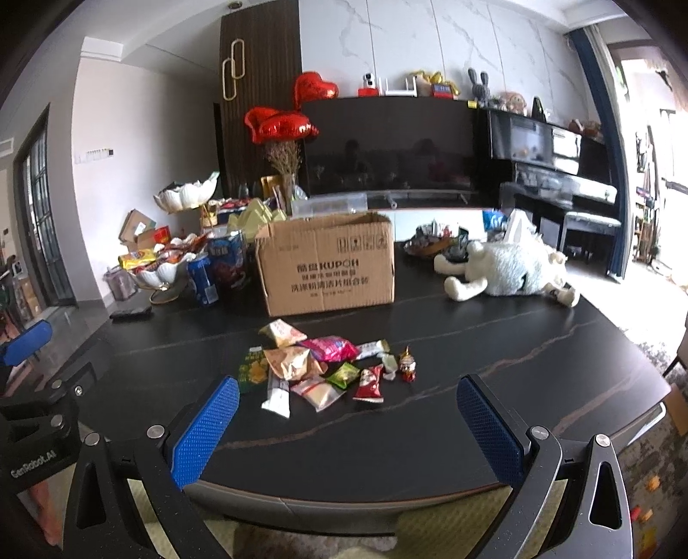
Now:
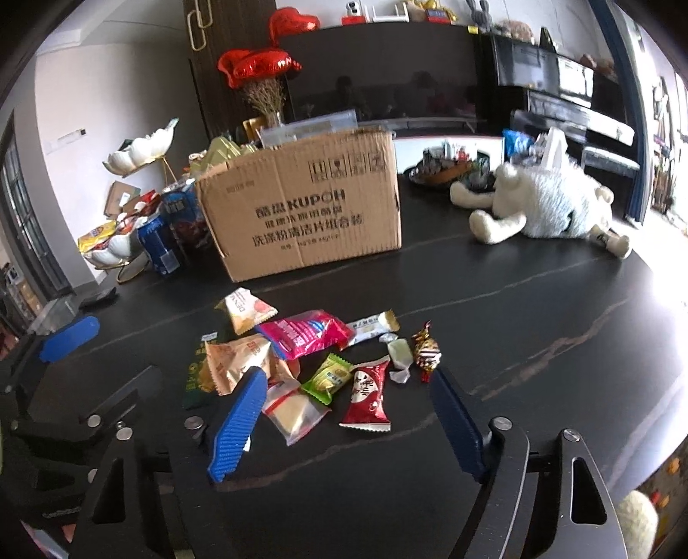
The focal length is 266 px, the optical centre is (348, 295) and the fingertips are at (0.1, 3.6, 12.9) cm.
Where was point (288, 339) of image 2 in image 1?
[320, 349]
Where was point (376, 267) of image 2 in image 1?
[375, 315]
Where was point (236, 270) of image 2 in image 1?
[274, 308]
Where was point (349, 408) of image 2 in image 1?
[358, 389]
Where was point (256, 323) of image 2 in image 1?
[292, 342]
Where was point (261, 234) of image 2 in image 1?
[297, 284]
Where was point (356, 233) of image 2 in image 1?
[363, 289]
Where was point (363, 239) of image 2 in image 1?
[367, 294]
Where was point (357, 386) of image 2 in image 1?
[363, 377]
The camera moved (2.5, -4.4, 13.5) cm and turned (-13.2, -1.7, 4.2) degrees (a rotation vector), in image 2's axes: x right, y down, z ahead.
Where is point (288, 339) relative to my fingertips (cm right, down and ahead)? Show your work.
In image 1: (320, 349)
Lens distortion: small
With the camera's turn undone = (320, 349) rotated by (13.2, 1.7, -4.2) degrees = (330, 289)
Disparity in y = 289 - 339 = -50 px
Pixels from centre = 289 - 295 = -6 px
Depth = (focal length * move down - pixels from centre * move ahead) / disparity = (266 * (-4.4) - (-6) * 13.5) / (-50) = (-1170.4 - (-81)) / (-50) = -1089.4 / (-50) = 21.8 cm
Right of the camera = (x - centre x) * depth / focal length = (288 - 348) * 21.8 / 266 = -4.9 cm
Down from the camera = (y - centre y) * depth / focal length = (339 - 295) * 21.8 / 266 = 3.6 cm
From the fingertips = (right, down, depth) - fingertips = (-4.9, 3.6, 21.8) - (0.1, 3.6, 12.9) = (-5.0, 0.0, 8.9) cm
Between the fingers? no
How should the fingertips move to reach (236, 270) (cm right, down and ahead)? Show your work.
In image 1: (274, 308)
Lens distortion: too large to triangulate
Depth ≈ 32.3 cm
Right of the camera ≈ -14.6 cm
Down from the camera ≈ -3.3 cm
From the fingertips = (right, down, depth) - fingertips = (-14.6, -3.3, 32.3) - (0.1, 3.6, 12.9) = (-14.7, -6.9, 19.4) cm
Between the fingers? no
